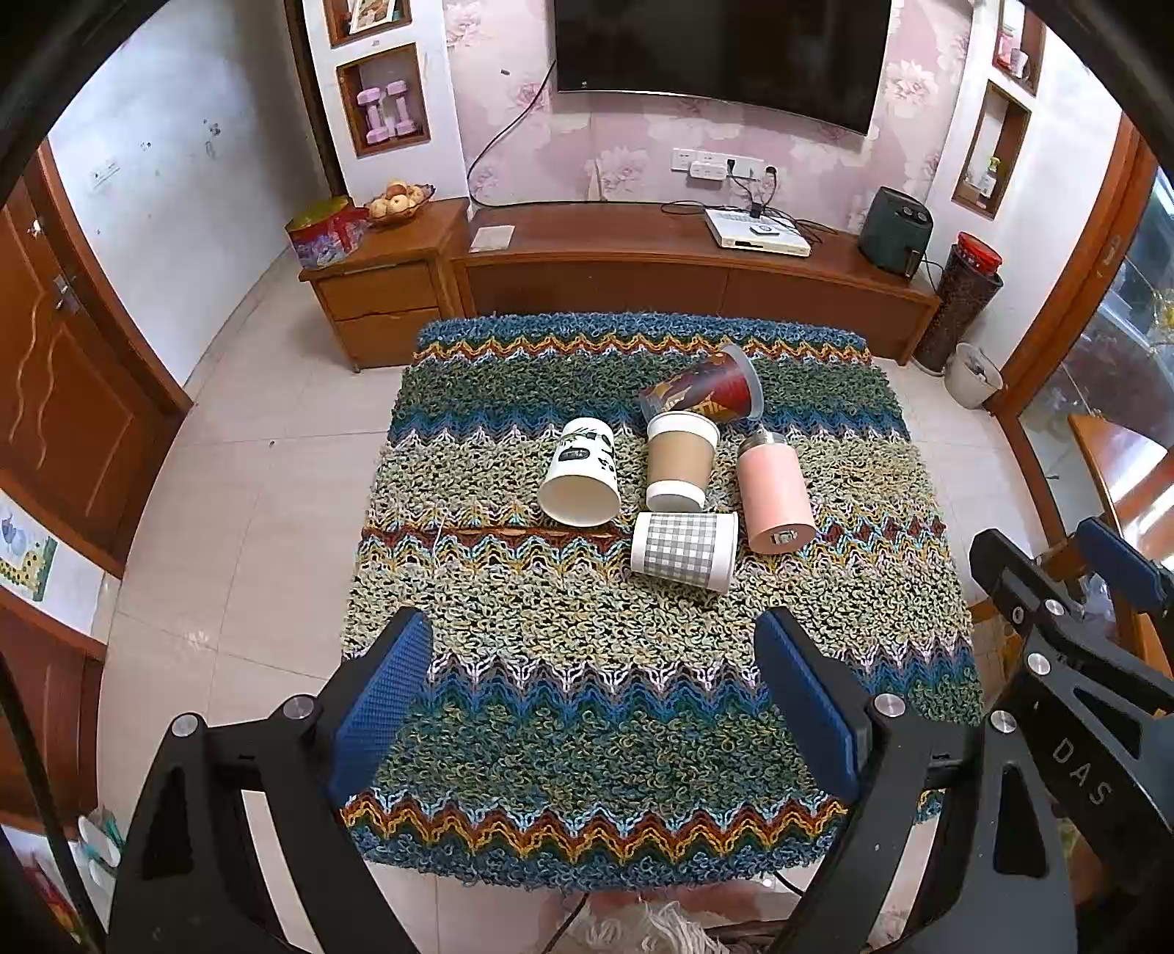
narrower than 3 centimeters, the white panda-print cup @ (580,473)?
no
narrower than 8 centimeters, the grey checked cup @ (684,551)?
yes
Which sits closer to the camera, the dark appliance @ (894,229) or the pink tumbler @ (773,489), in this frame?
the pink tumbler
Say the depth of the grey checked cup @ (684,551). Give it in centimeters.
about 35.5 centimeters
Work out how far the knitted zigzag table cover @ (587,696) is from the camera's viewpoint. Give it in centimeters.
about 35.1 centimeters
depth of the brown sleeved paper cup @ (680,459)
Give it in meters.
about 0.395 meters
